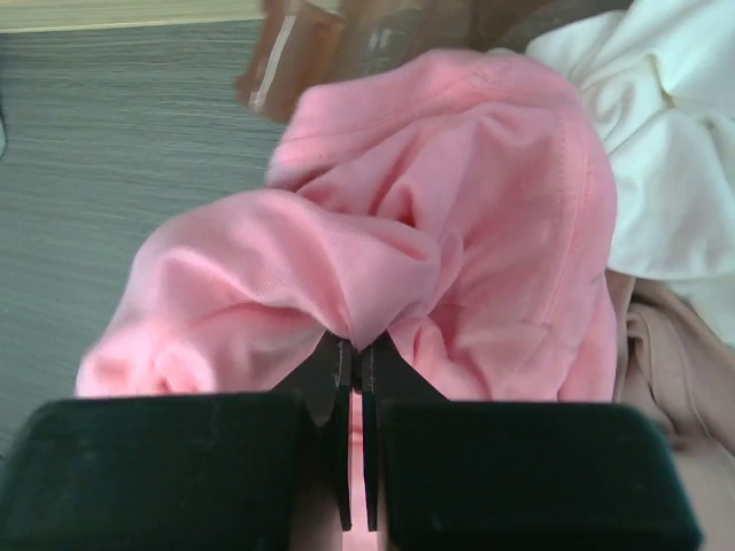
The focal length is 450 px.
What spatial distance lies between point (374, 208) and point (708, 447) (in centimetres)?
12.0

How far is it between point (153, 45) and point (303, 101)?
0.215m

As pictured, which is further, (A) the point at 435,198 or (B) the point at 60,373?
(B) the point at 60,373

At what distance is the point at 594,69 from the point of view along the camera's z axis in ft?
0.475

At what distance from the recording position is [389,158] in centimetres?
13.1

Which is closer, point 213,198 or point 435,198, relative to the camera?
point 435,198

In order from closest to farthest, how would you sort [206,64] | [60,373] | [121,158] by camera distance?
1. [206,64]
2. [121,158]
3. [60,373]

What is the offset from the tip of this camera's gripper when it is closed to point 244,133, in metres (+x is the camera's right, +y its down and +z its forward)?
(-0.074, -0.105, 0.127)

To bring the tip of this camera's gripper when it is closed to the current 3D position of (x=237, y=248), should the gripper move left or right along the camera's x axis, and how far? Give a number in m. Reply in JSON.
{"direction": "left", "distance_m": 0.032}

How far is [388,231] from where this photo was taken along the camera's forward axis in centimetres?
12.2

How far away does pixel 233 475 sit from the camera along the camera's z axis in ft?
0.103

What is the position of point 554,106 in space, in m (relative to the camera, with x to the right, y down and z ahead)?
(0.055, -0.051, 0.134)

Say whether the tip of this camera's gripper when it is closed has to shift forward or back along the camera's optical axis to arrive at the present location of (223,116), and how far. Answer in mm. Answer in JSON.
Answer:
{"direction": "forward", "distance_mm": 130}

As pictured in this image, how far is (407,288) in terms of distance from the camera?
119 millimetres

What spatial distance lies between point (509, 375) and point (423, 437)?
0.116 m

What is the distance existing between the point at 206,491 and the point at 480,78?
0.442 feet

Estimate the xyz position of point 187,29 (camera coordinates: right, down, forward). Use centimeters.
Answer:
(-11.2, -15.1, 27.4)

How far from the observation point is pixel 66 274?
368 millimetres

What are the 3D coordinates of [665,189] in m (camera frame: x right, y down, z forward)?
(0.090, -0.026, 0.135)

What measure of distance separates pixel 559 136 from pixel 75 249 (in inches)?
14.49

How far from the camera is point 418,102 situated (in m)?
0.136

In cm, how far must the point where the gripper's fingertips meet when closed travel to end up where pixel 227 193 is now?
18.2

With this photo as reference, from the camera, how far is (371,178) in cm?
13.1

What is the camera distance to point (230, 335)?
11.7cm

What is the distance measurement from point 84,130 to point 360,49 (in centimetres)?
27.2

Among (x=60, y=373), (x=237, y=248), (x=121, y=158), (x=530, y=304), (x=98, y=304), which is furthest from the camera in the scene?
(x=60, y=373)

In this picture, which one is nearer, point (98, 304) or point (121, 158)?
point (121, 158)
